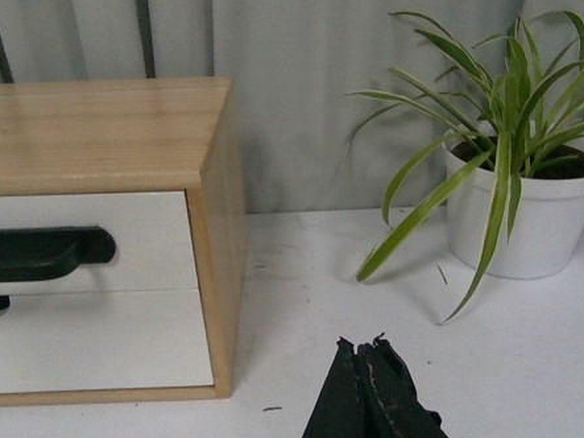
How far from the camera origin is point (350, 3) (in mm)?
575

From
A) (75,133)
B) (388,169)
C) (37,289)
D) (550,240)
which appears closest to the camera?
(37,289)

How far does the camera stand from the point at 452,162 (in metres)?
0.548

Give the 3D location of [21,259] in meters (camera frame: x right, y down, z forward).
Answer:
(-0.173, 0.026, 0.334)

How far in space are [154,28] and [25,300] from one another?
33.0 centimetres

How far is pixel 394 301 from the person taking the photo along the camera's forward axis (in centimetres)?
55.1

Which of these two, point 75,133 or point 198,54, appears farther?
point 198,54

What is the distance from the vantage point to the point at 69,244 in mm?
342

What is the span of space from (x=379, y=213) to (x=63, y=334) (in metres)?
0.445

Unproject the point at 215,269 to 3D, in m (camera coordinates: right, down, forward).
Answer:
(-0.055, 0.037, 0.378)

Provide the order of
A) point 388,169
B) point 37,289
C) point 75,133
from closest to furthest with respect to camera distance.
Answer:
point 37,289 → point 75,133 → point 388,169

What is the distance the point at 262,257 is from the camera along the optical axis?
0.630 metres

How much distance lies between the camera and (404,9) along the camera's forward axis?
58.0cm

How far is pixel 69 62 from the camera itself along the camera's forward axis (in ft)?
1.928

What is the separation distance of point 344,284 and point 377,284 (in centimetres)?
3.6

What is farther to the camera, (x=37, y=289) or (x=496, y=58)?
(x=496, y=58)

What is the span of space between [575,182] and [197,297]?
1.205ft

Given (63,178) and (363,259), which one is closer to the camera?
(63,178)

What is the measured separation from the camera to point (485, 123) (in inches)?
24.08

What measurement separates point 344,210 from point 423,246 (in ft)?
0.423

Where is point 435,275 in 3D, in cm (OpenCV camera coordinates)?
(16.2, 6.3, 58.9)

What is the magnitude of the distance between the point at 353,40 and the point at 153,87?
230 mm

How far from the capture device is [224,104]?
47.7cm
